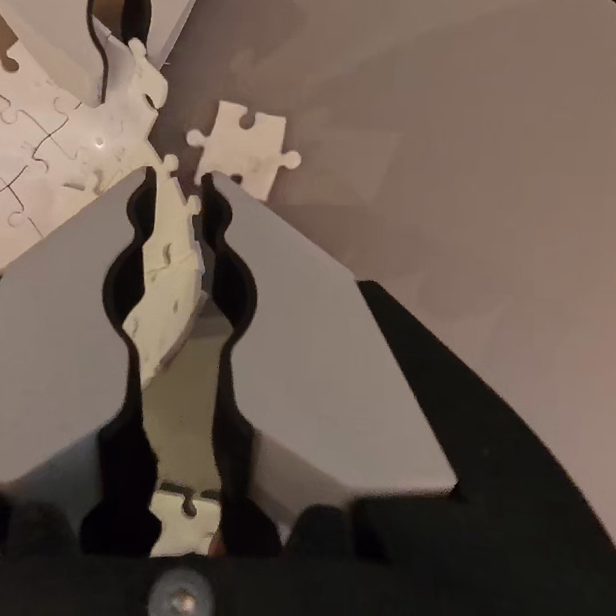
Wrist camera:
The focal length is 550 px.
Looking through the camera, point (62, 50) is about 4.9 in away.
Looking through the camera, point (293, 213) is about 6.9 in away.
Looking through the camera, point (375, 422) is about 3.1 in away.
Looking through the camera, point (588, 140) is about 6.5 in away.
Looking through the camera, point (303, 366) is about 3.3 in away.
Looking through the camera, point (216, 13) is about 6.8 in away.
